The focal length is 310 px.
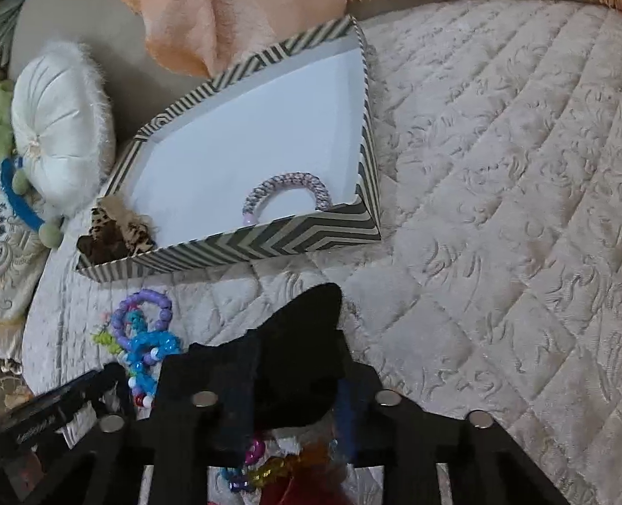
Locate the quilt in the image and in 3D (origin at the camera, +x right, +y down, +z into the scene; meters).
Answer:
(537, 206), at (0.110, -0.023, 0.120)

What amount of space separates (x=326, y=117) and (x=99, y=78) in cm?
46.7

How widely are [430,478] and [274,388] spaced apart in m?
0.064

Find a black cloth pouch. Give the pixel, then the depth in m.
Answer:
(296, 351), 0.111 m

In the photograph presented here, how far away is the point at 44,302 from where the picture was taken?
430 mm

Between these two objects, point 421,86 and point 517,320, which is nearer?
point 517,320

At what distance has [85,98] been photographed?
1.255 ft

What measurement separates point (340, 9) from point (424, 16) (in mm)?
96

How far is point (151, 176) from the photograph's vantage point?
344mm

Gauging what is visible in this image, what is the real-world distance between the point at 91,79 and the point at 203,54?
229 mm

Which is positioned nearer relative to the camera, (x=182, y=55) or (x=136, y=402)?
(x=136, y=402)

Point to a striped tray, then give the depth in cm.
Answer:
(235, 251), 17.6 cm

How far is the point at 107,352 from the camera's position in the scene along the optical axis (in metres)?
0.232

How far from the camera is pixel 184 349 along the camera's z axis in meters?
0.186

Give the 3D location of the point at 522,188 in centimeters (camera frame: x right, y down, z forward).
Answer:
(10.7, -3.2, 12.7)

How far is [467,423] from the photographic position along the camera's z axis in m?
0.068

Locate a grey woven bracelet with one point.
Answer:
[285, 182]

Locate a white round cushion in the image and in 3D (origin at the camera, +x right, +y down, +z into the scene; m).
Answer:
(60, 132), at (-0.441, -0.223, 0.388)

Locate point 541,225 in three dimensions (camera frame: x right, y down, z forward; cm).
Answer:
(10.8, -1.3, 11.5)

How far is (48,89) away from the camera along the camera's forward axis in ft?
1.146

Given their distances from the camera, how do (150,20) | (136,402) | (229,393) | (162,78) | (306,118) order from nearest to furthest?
(229,393) < (136,402) < (306,118) < (150,20) < (162,78)

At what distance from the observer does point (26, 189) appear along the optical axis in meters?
0.527

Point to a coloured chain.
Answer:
(276,466)
